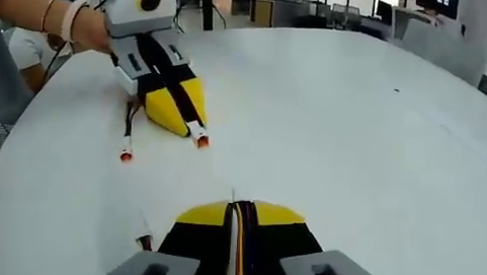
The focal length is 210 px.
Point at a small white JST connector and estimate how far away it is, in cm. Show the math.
Pixel: (198, 133)
Edge pixels: (193, 121), (203, 146)
Apparent span = sqrt((203 - 193)^2 + (146 - 121)^2) = 27 px
Real span ≈ 2.4 cm
Depth = focal length * real span / apparent span = 210 * 2.4 / 27 = 18.7 cm
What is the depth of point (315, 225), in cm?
11.2
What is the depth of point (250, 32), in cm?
61.4
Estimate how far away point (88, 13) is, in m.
0.21
